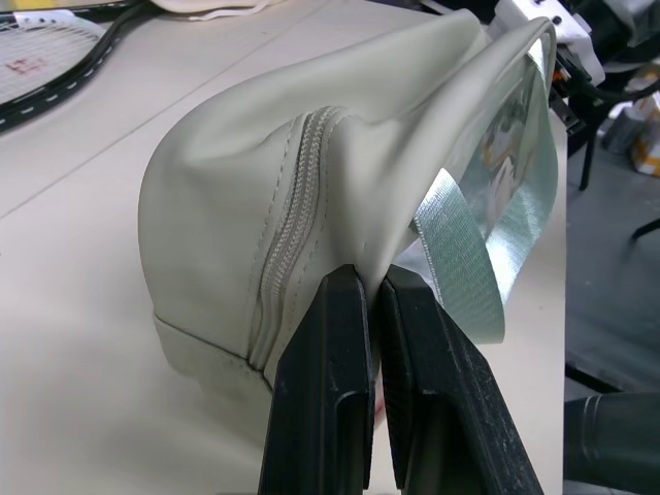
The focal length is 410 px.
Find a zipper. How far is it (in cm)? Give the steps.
Pixel: (299, 211)
Edge pixels: (254, 366), (327, 107)
Span in the image = √((327 − 254)² + (366 − 107)²) = 269 px
True span ≈ 7.6 cm
Depth = focal length × true span / span in the image = 410 × 7.6 / 269 = 11.6 cm
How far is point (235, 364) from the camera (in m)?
0.125
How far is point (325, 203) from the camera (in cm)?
10.3
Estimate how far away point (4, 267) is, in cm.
24.9
